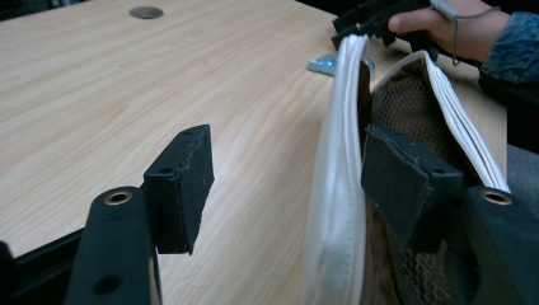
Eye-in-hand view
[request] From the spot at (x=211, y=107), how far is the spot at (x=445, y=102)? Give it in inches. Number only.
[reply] 8.3
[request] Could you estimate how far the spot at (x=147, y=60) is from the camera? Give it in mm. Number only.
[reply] 336
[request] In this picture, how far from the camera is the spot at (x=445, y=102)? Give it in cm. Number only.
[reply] 16.3
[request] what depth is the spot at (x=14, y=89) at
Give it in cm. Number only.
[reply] 27.1
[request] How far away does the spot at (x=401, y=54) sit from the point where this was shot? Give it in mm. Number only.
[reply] 438
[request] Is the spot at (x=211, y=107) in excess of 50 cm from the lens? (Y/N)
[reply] N
